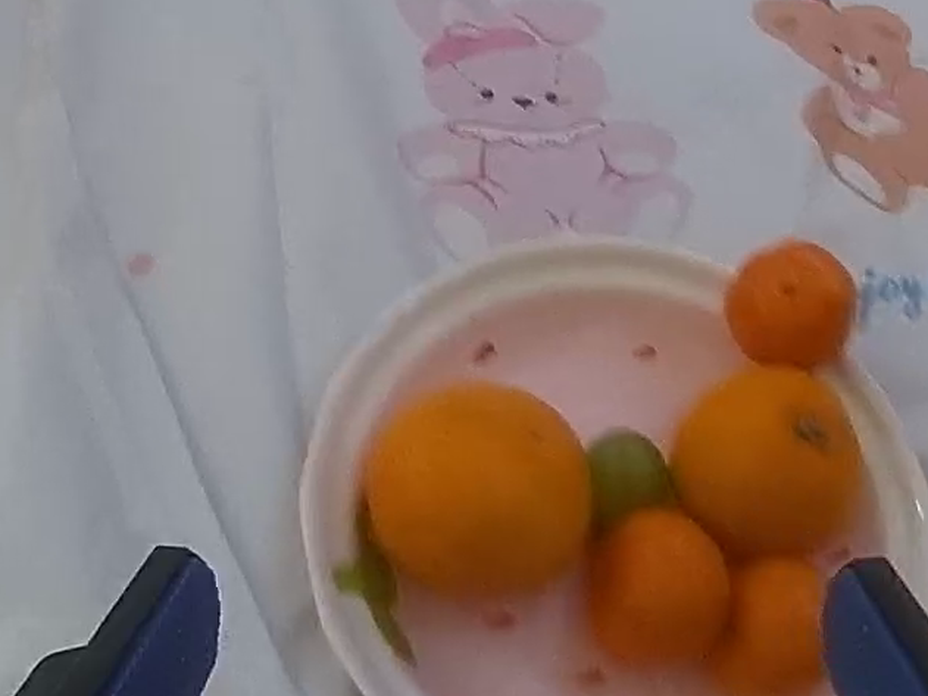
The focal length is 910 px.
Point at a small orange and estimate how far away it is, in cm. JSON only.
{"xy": [655, 579], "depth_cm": 23.7}
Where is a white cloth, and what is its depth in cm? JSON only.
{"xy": [16, 206], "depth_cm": 28.6}
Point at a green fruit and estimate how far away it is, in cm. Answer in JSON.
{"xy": [630, 473], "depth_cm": 26.8}
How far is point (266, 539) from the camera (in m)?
0.251
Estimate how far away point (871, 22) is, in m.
0.429
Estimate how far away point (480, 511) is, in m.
0.230
